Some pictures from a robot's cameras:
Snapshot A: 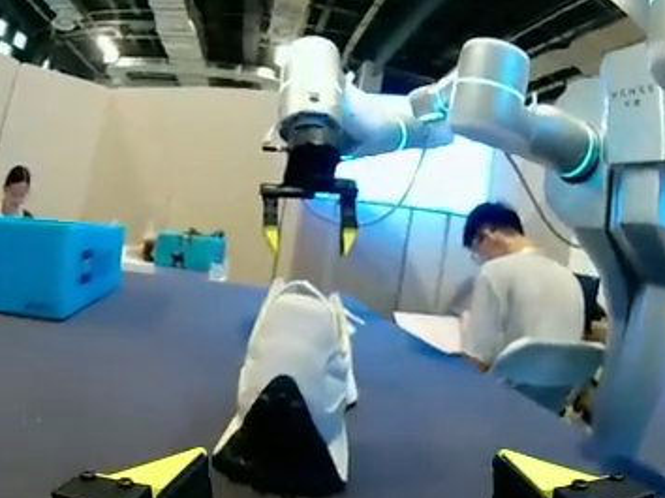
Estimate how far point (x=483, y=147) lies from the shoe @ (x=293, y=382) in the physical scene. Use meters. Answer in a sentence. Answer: The real-world distance between the shoe @ (x=293, y=382) and point (x=483, y=147) is approximately 2.04m.
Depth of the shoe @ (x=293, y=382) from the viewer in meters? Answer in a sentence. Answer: The camera depth at the shoe @ (x=293, y=382) is 0.21m.
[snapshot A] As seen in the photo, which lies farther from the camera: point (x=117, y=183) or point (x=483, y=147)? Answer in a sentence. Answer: In terms of distance to the camera, between point (x=117, y=183) and point (x=483, y=147) the larger belongs to point (x=117, y=183).
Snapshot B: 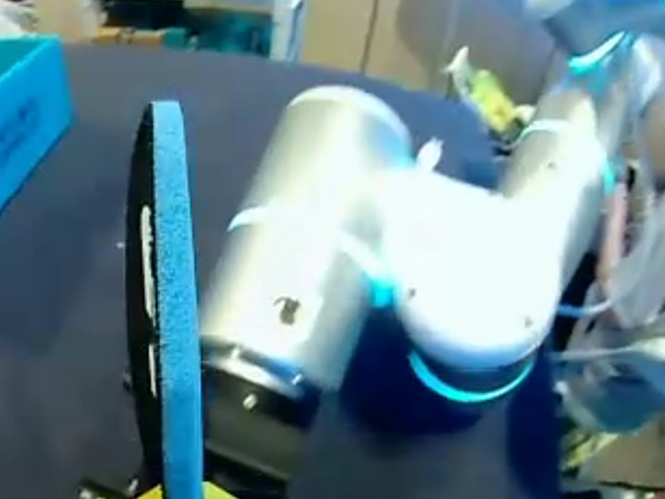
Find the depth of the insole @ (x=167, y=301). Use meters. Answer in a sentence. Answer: In camera coordinates, the insole @ (x=167, y=301) has a depth of 0.08m.
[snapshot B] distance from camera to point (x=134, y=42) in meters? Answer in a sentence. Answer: The distance from the camera to point (x=134, y=42) is 1.48m.
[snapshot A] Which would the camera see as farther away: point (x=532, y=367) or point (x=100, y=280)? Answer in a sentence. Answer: Between point (x=532, y=367) and point (x=100, y=280), the more distant from the lens is point (x=532, y=367).
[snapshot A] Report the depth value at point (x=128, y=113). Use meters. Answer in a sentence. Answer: Relative to the camera, point (x=128, y=113) sits at a depth of 2.47m.
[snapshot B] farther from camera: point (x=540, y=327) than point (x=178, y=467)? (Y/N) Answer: Y
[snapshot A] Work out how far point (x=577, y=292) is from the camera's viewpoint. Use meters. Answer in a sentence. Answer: The camera sees point (x=577, y=292) at a depth of 1.11m.
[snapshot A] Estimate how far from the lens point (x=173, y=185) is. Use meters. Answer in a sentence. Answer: The camera sees point (x=173, y=185) at a depth of 2.51m.
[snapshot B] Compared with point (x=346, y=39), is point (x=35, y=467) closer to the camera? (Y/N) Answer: Y
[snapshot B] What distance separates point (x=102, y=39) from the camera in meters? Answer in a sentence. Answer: Point (x=102, y=39) has a depth from the camera of 1.46m.
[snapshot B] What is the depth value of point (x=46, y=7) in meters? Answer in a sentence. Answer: As far as I can tell, point (x=46, y=7) is 1.86m from the camera.
